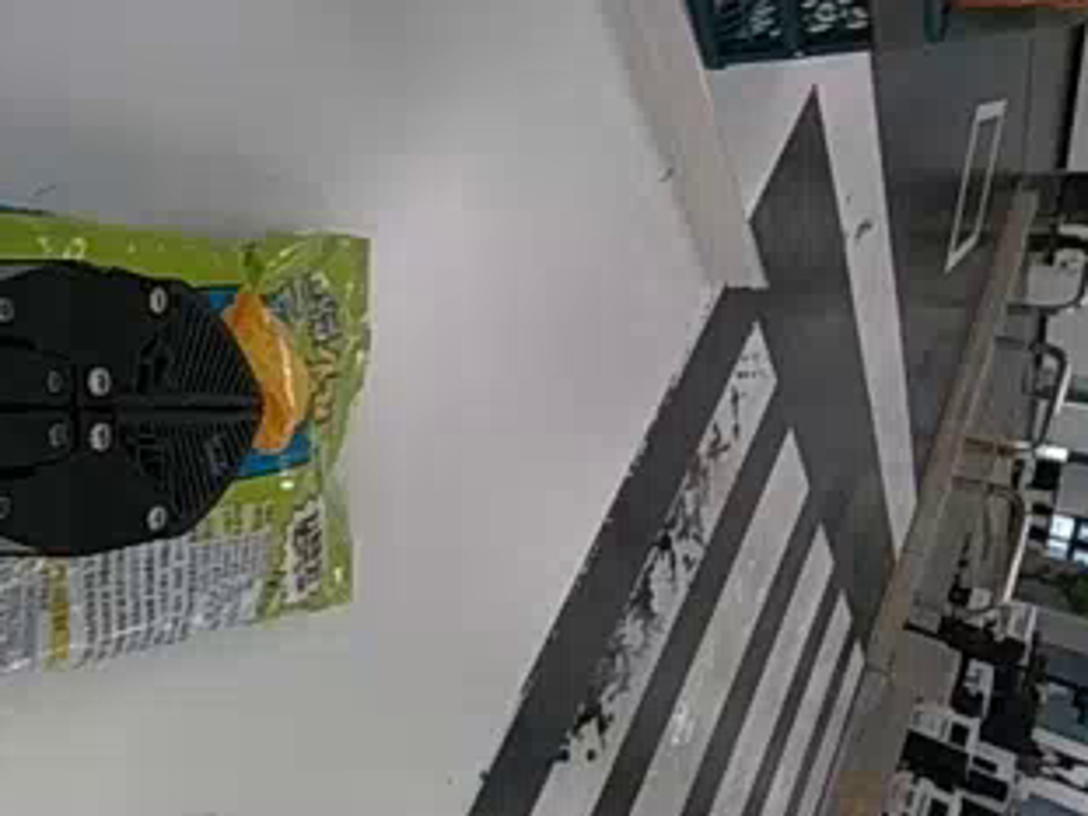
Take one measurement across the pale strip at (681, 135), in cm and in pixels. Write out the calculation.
Real size ≈ 4.6 cm
Endpoints: (654, 144), (717, 124)
Size in pixels = sqrt((717 - 654)^2 + (144 - 124)^2) = 66 px
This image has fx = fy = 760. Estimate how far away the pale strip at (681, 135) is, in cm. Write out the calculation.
Distance = focal length * real size / size in pixels = 760 * 4.6 / 66 = 53.0 cm
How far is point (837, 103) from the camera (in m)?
2.979
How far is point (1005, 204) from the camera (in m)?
6.760
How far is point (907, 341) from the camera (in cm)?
472.6
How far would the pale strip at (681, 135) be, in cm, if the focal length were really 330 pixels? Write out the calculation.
Distance = focal length * real size / size in pixels = 330 * 4.6 / 66 = 23.0 cm
